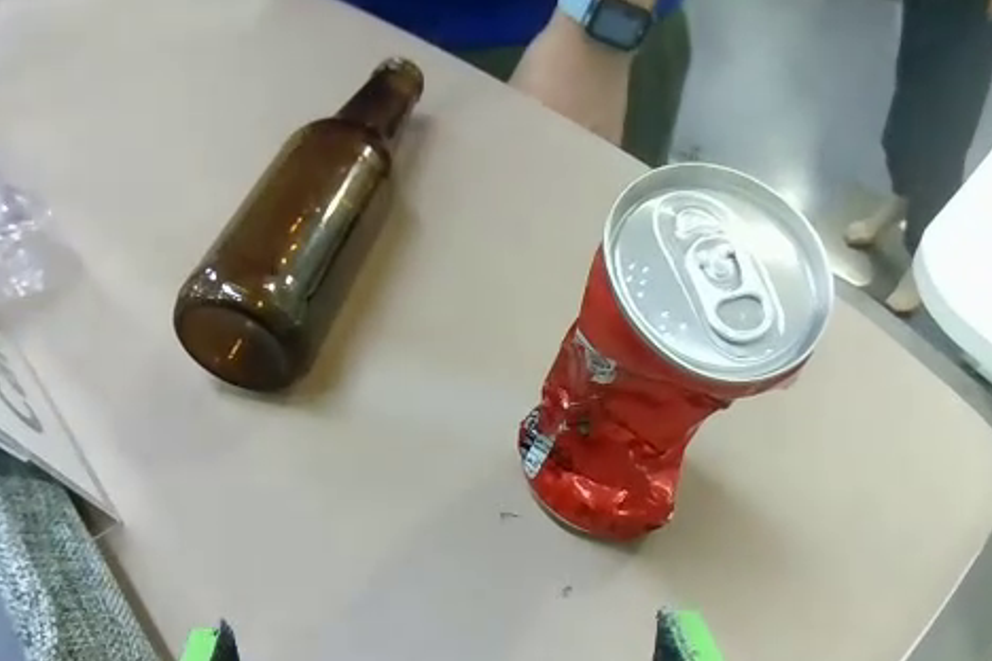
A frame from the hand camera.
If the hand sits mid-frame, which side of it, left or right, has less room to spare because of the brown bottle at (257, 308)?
left
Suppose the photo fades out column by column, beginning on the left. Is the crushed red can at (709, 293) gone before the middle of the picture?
no
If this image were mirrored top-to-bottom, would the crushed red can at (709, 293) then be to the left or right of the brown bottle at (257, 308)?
right
